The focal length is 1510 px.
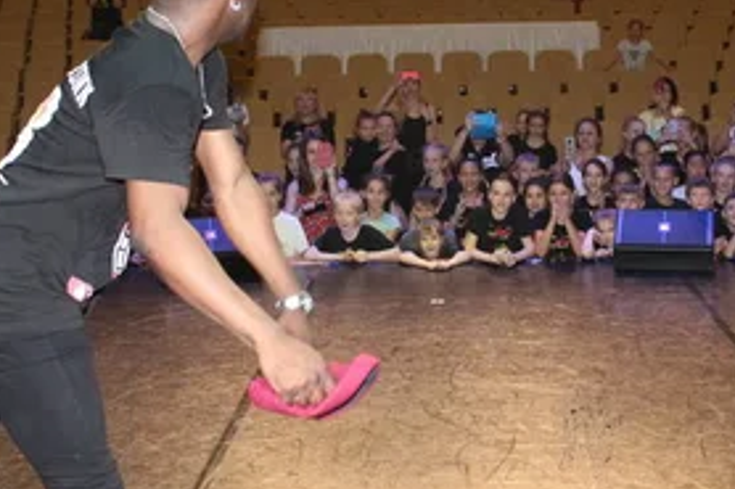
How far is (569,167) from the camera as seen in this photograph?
9.88 metres

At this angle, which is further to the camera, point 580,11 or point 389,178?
point 580,11

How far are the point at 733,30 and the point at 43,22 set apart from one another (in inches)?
260

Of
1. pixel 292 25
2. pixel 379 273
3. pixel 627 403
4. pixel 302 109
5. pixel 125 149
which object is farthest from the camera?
pixel 292 25

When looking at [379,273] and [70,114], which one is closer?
[70,114]

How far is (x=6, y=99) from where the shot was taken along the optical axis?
1254 centimetres

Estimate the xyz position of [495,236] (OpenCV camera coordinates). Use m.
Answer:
(0.75, -0.05, 8.81)

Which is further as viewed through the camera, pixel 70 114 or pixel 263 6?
pixel 263 6

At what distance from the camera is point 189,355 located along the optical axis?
6.50m

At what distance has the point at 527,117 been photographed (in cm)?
1021

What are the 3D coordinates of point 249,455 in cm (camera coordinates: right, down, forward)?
(-38, 68, 494)

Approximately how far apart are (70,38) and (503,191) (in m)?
6.94

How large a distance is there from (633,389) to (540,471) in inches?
43.6

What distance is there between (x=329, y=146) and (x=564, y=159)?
5.86 ft

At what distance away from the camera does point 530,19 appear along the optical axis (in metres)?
14.2

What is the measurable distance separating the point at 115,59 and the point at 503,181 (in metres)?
6.03

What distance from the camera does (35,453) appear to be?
9.47 ft

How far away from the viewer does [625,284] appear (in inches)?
316

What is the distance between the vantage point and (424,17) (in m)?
14.5

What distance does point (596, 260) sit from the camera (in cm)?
884

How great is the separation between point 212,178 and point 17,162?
0.38 m

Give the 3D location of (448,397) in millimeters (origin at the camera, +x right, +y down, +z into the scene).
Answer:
(299, 566, 5597)

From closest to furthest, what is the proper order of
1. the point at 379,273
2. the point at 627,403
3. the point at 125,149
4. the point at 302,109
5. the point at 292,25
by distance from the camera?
the point at 125,149 → the point at 627,403 → the point at 379,273 → the point at 302,109 → the point at 292,25
